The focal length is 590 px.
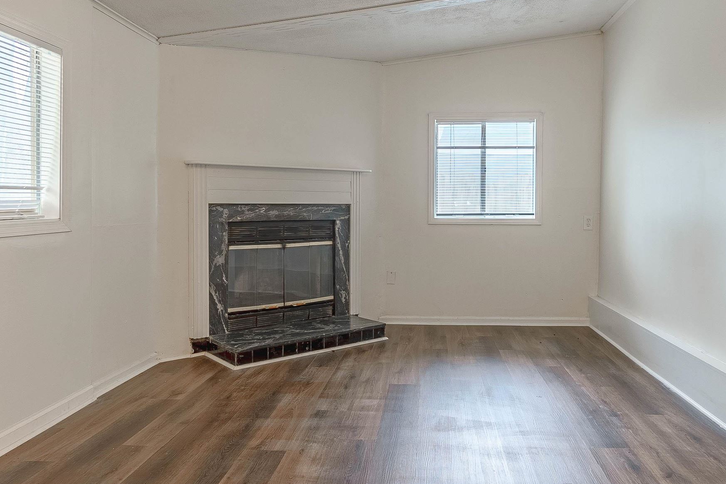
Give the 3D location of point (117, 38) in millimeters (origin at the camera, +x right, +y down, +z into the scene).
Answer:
(-1602, -1343, 3882)

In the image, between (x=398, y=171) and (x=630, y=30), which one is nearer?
(x=630, y=30)

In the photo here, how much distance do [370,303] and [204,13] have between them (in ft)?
9.86

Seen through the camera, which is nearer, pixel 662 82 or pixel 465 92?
pixel 662 82

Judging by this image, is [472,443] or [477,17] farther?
[477,17]

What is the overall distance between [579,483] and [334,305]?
3.28m

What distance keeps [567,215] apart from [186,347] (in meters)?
3.61

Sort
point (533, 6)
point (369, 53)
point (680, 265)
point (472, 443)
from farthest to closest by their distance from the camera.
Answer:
1. point (369, 53)
2. point (533, 6)
3. point (680, 265)
4. point (472, 443)

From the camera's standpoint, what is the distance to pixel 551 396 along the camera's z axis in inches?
143

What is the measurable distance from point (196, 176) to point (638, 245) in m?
3.50

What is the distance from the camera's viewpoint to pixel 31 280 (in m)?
3.13

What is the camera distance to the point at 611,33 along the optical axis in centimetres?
511

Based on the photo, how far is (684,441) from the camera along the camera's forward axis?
291 cm

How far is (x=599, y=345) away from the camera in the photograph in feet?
16.0

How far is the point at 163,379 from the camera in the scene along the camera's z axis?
13.6ft

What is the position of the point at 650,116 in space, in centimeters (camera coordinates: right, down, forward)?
(212, -93, 414)

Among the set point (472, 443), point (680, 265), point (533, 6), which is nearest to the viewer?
point (472, 443)

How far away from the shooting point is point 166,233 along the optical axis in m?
4.58

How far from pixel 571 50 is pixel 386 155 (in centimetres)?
205

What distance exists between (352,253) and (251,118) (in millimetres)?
1554

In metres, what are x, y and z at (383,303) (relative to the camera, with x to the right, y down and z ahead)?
(0.21, 0.59, 5.80)

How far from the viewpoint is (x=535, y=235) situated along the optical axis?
559 centimetres

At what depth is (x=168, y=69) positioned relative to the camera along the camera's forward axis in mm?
4505
